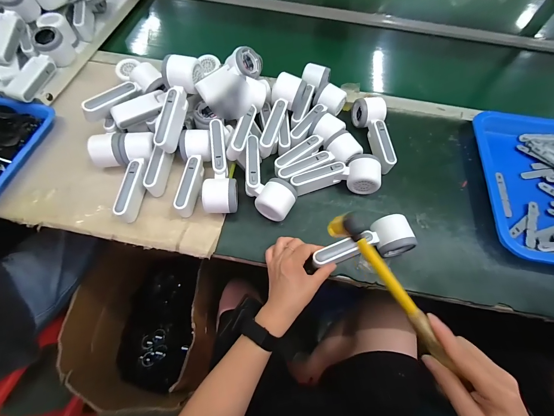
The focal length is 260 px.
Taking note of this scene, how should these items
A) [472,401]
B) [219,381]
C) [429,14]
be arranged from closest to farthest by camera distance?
[472,401], [219,381], [429,14]

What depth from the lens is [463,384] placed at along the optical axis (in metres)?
0.262

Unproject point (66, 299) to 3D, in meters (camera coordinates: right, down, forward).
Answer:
(-0.499, 0.216, 0.620)

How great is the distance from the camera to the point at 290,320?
14.26 inches

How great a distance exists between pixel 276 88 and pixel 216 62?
175 mm

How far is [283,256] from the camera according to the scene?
0.394 m

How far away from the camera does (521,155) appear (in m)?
0.544

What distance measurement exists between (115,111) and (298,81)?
0.345 metres

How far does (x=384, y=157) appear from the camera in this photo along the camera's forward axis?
1.612 feet

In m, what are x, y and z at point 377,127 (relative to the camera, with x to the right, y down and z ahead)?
(0.198, -0.158, 0.517)

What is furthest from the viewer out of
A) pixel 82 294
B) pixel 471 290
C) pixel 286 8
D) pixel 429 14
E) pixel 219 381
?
pixel 429 14

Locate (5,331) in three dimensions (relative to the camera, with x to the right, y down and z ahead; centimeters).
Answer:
(-54.2, 24.5, 52.2)

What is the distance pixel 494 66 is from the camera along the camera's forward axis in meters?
1.018

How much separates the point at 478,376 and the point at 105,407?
70.6cm

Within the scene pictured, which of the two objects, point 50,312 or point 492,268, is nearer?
point 492,268

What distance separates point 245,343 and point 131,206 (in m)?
0.291

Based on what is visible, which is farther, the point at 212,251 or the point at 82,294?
the point at 82,294

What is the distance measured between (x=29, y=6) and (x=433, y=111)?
91.8 cm

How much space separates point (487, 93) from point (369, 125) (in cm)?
98.8

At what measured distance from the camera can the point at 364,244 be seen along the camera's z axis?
28.1cm

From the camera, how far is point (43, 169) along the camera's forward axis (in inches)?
18.90

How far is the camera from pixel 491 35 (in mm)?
885

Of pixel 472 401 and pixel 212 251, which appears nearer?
pixel 472 401
